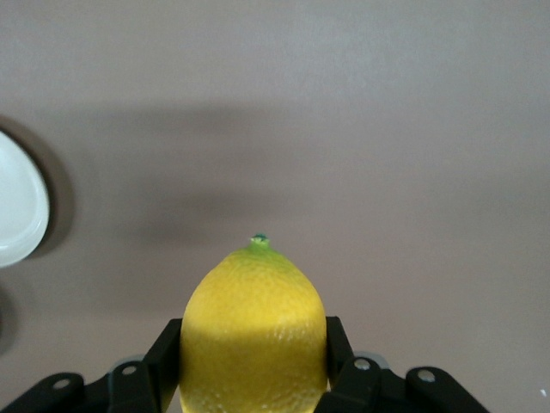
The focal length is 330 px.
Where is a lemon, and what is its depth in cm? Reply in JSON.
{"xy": [253, 352], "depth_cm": 11.2}
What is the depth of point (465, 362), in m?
0.53
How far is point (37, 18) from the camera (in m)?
0.36
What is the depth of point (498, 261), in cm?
46.3
